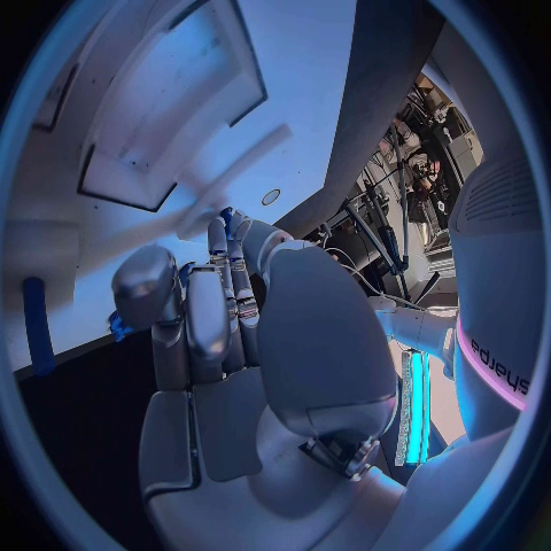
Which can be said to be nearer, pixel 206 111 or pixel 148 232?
pixel 206 111

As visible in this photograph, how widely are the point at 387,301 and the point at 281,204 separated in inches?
16.86

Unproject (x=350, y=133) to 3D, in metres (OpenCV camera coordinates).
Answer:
(0.095, -0.134, 0.140)

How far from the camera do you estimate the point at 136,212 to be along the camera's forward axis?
0.236 feet

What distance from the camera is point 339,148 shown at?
0.160 meters

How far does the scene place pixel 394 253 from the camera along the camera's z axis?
575mm

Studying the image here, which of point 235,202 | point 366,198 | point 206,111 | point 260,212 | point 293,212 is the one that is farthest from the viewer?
point 366,198

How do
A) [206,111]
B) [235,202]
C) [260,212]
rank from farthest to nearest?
[260,212] → [235,202] → [206,111]

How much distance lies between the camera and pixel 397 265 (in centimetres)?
57.7

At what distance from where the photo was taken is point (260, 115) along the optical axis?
0.073m

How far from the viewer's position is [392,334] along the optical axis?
1.244 ft

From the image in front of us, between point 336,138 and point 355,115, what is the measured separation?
0.030 meters

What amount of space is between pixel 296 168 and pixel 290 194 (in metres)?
0.052

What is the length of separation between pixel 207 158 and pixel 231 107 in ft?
0.138

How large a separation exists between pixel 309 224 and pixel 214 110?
469 mm

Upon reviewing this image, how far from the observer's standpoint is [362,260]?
1399 mm

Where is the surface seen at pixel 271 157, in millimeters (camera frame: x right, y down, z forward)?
(0, -77, 113)

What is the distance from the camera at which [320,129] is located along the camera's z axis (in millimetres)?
111

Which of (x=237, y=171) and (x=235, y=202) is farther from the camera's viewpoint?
(x=235, y=202)

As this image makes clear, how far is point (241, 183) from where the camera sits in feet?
0.382

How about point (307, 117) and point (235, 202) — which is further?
point (235, 202)

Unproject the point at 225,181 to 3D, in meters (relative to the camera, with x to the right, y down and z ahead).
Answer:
(-0.034, -0.055, 0.104)

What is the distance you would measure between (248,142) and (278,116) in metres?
0.024
